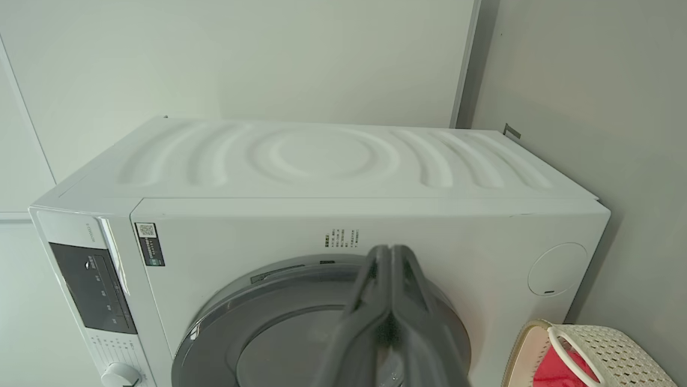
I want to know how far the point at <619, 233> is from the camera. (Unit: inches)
Estimated at 19.7 in.
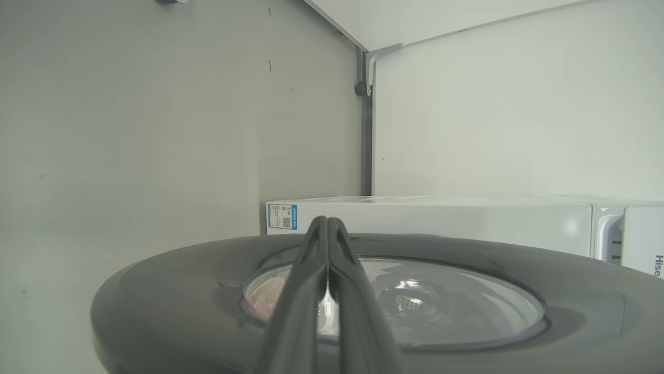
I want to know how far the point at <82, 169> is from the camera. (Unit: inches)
Estimated at 13.4 in.
